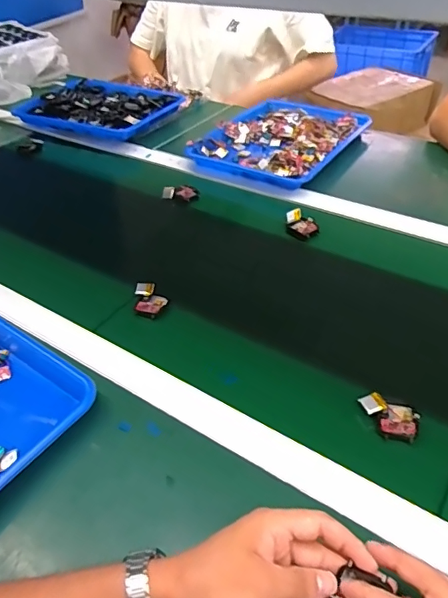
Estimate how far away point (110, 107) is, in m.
1.083
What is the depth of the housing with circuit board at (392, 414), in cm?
48.1
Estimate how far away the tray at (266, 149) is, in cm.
93.6
